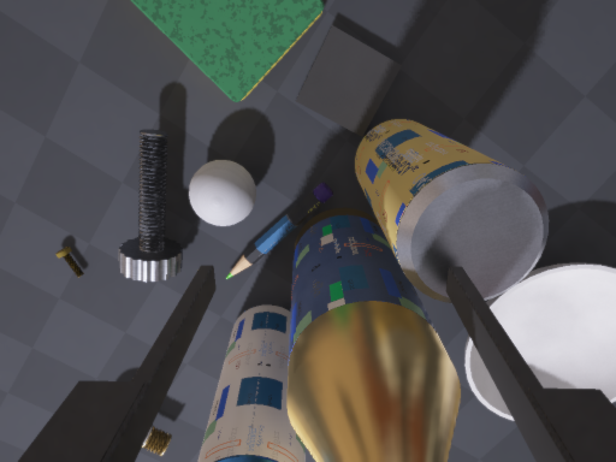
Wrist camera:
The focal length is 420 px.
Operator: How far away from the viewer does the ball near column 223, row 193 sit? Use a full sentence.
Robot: From where the picture was taken, the ball near column 223, row 193 is about 23.4 centimeters away.
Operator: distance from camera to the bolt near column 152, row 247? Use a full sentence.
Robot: From the viewpoint of this photo, the bolt near column 152, row 247 is 25.9 centimeters away.
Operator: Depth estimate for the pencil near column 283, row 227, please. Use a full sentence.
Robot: The pencil near column 283, row 227 is at a depth of 27.2 centimeters.
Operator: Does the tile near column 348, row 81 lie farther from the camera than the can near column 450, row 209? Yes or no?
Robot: yes
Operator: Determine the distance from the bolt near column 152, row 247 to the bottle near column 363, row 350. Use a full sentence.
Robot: The vector from the bolt near column 152, row 247 to the bottle near column 363, row 350 has a length of 16.6 centimeters.
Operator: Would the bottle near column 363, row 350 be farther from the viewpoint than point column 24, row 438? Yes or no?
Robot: no
